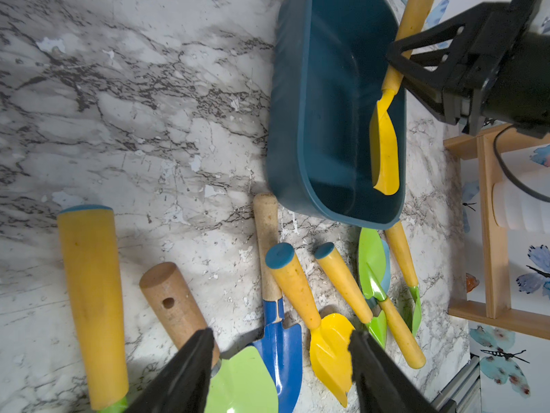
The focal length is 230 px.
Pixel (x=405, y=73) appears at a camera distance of 202 millimetres.
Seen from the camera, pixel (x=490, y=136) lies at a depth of 478 millimetres.
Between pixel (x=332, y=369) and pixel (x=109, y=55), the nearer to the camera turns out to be pixel (x=109, y=55).
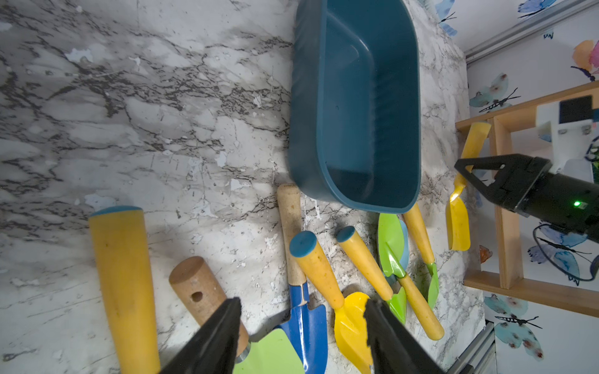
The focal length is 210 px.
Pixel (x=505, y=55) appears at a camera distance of 593 millimetres.
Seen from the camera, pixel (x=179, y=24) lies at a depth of 168 millimetres.
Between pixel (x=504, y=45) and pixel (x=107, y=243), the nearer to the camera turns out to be pixel (x=107, y=243).
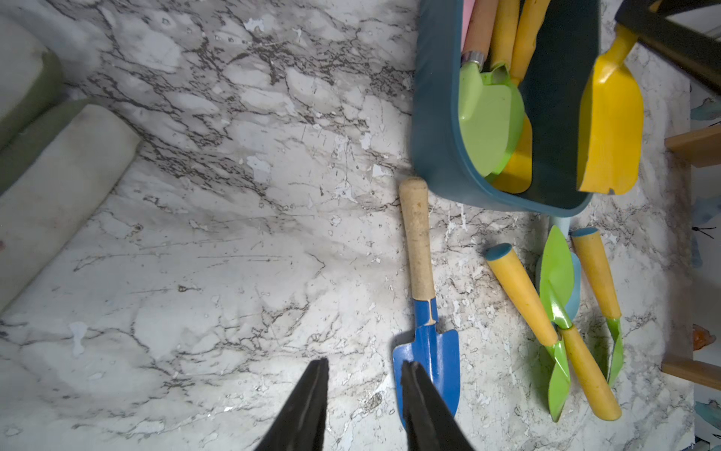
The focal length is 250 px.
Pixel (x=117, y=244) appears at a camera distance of 137 millimetres.
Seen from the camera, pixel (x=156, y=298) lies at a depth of 143 millimetres.
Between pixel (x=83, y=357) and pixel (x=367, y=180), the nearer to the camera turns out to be pixel (x=83, y=357).
